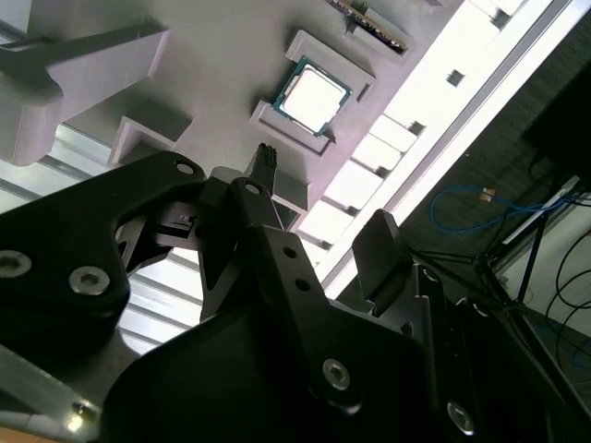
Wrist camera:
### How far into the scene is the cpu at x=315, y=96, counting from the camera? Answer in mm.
roughly 228 mm

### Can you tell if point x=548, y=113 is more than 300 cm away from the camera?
no

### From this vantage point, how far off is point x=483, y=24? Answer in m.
roughly 0.224 m

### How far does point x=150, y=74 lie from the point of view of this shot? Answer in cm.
roughly 23.5 cm

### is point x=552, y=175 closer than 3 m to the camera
yes

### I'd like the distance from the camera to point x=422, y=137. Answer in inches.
roughly 10.4 in

